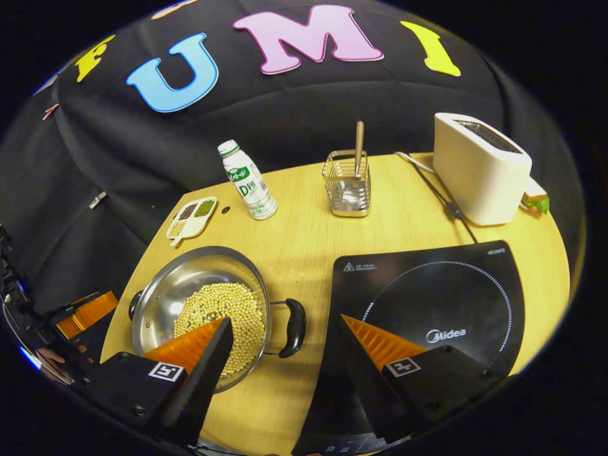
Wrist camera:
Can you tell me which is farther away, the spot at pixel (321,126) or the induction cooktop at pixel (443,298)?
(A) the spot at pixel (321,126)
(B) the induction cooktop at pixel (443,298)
(A)
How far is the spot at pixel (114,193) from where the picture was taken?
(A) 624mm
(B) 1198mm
(A)
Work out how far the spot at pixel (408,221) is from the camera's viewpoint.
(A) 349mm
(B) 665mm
(A)
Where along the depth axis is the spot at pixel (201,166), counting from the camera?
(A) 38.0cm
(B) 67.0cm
(B)
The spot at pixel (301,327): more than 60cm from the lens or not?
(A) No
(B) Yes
(A)
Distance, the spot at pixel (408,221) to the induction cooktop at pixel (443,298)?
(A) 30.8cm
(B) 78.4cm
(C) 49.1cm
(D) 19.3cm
(D)
